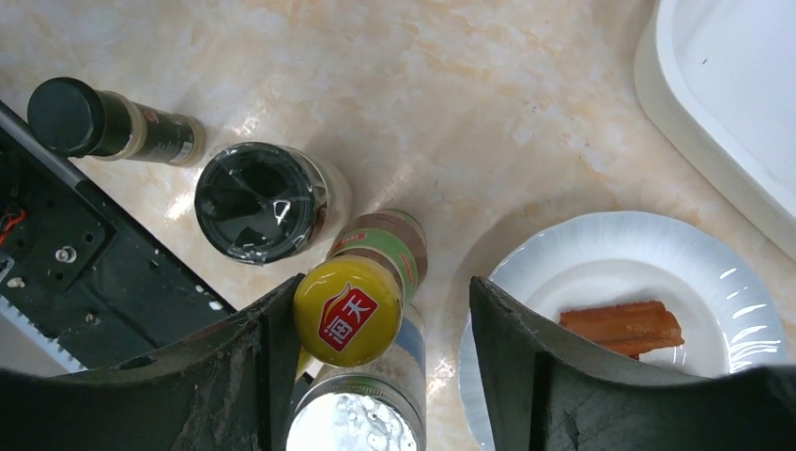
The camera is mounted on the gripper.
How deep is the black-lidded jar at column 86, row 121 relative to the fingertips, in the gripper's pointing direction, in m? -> 0.095 m
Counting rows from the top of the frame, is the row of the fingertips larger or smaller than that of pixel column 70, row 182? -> larger
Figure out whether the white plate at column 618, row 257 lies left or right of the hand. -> right
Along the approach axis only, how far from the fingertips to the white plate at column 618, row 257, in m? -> 0.076 m
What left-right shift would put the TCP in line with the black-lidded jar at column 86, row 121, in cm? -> left by 15.6 cm
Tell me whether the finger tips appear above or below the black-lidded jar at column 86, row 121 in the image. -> below
